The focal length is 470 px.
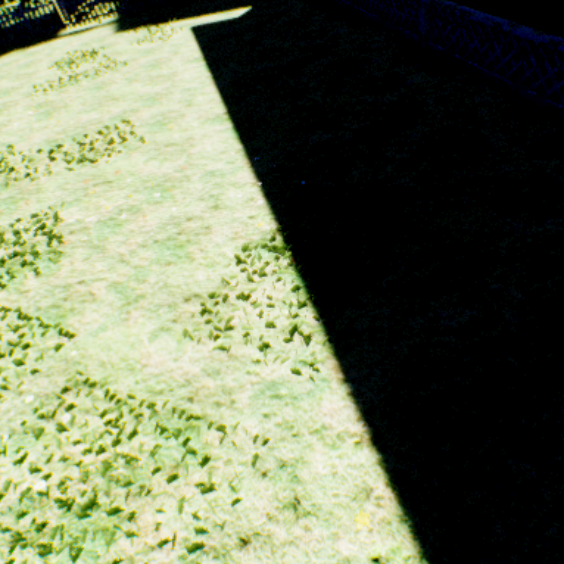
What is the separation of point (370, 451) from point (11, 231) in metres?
6.20

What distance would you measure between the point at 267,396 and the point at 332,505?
3.35ft

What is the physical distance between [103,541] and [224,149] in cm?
559

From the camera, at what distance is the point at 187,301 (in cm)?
530

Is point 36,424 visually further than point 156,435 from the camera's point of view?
Yes

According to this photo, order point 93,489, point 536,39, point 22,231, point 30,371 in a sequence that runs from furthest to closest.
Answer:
point 22,231 > point 536,39 > point 30,371 > point 93,489

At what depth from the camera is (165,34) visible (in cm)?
1387

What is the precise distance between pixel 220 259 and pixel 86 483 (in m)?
2.54

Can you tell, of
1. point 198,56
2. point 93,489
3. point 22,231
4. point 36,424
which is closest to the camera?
point 93,489

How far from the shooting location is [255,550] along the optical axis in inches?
137

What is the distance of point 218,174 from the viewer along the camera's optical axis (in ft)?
23.3

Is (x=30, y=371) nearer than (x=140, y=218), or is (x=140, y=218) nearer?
(x=30, y=371)

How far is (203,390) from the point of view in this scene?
14.6 ft

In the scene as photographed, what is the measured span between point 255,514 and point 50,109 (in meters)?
10.7

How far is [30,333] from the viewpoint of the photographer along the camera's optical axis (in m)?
5.51

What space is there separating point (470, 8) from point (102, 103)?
8049 millimetres

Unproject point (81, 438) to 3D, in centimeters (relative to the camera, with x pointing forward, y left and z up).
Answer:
(441, 172, -129)

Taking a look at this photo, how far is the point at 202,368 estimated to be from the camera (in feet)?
15.1

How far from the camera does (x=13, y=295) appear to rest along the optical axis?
6080 millimetres

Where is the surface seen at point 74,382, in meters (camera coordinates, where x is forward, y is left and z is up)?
(4.79, 1.97, -0.91)

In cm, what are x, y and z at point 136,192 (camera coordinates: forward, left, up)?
(726, 225, 142)

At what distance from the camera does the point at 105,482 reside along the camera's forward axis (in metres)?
3.99
